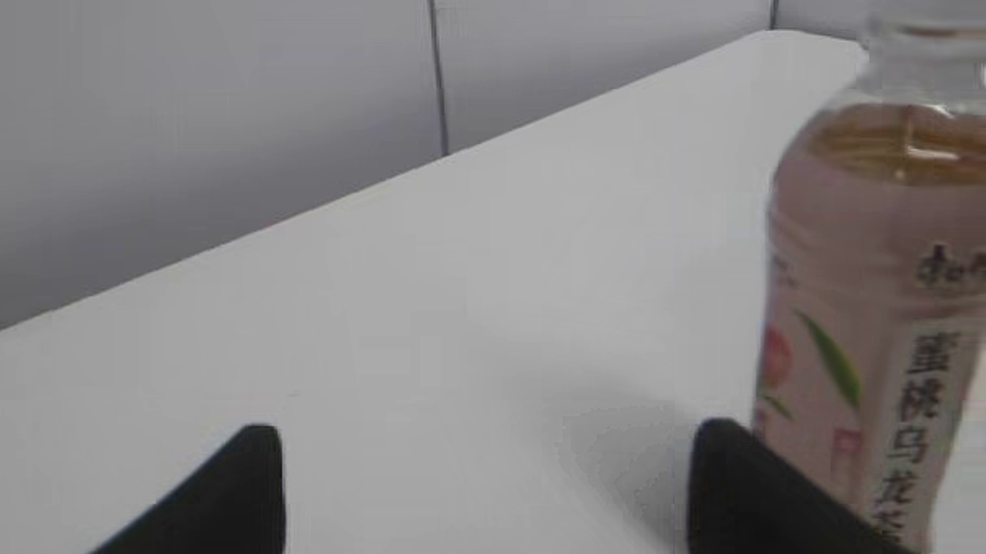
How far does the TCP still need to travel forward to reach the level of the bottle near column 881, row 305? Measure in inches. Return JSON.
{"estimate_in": 3.5}
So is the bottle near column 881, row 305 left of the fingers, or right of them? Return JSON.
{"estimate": "right"}
